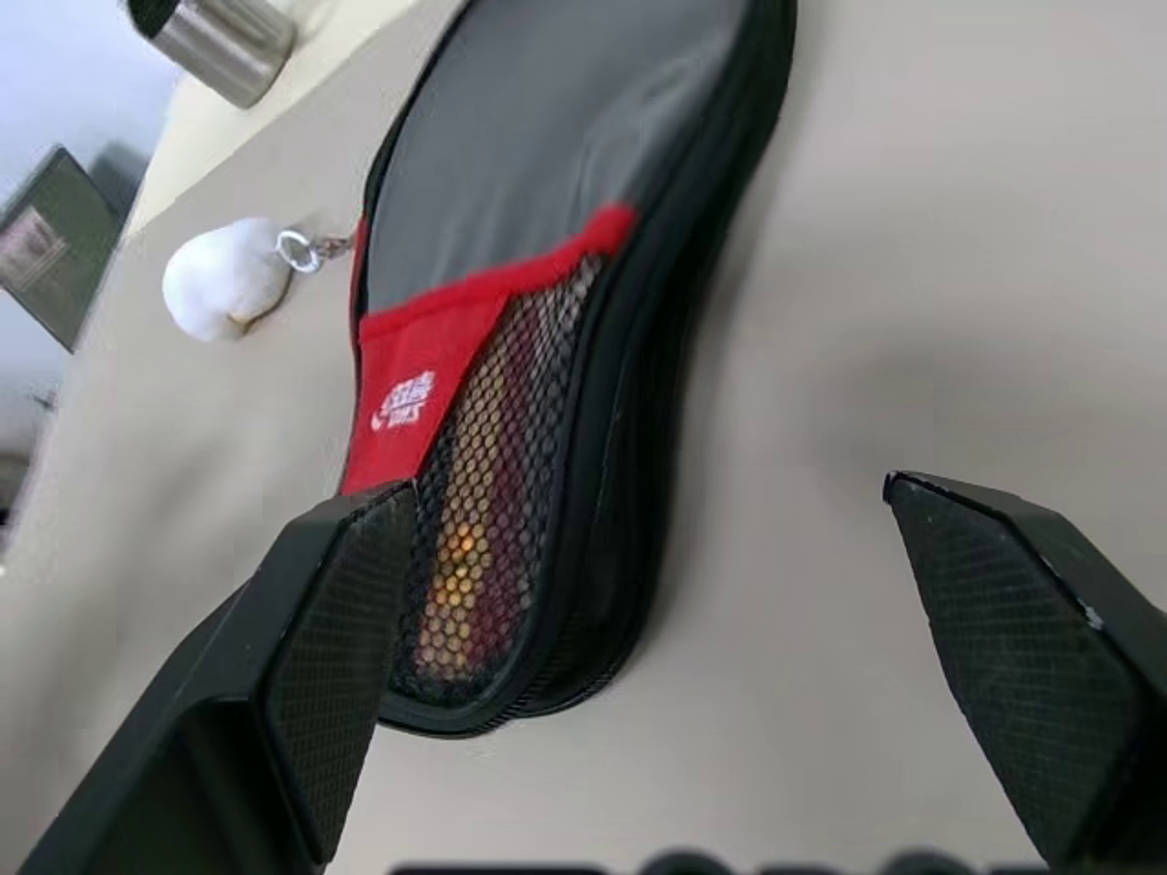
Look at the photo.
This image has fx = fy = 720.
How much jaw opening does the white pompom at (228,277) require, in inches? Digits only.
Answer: 2.0
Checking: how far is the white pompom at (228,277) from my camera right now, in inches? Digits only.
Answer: 13.7
